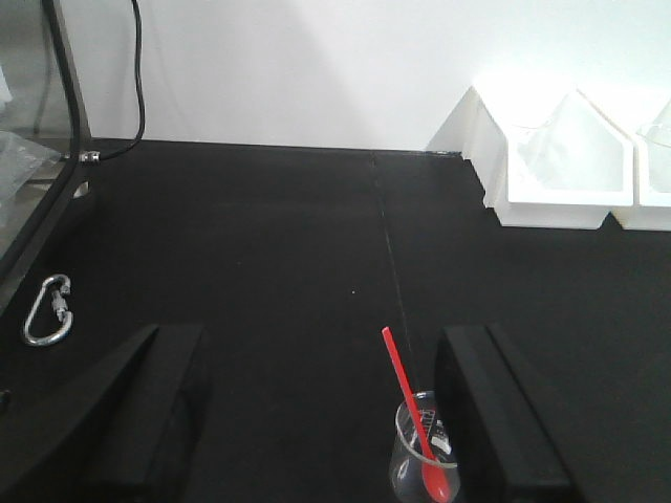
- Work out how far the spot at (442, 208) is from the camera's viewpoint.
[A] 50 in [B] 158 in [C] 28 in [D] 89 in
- [C] 28 in
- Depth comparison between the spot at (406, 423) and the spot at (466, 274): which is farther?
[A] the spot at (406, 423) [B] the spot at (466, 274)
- [B] the spot at (466, 274)
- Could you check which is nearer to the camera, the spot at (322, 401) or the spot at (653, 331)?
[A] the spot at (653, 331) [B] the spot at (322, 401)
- [B] the spot at (322, 401)
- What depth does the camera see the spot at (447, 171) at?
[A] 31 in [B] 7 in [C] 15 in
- [A] 31 in
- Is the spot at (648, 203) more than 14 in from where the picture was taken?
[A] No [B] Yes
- [B] Yes
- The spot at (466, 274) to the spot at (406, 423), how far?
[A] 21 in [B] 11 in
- [B] 11 in
